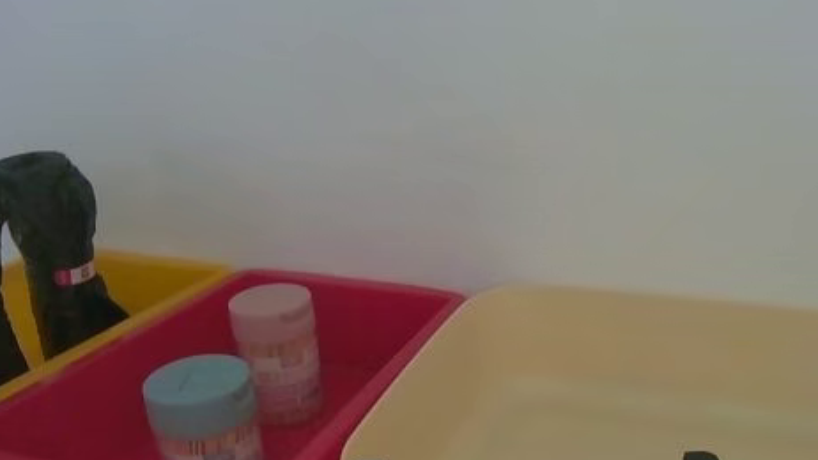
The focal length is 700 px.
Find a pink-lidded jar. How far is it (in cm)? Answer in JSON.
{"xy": [270, 317], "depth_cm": 40.7}
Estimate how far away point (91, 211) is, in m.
0.438
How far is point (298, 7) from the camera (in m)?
0.439
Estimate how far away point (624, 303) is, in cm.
45.2
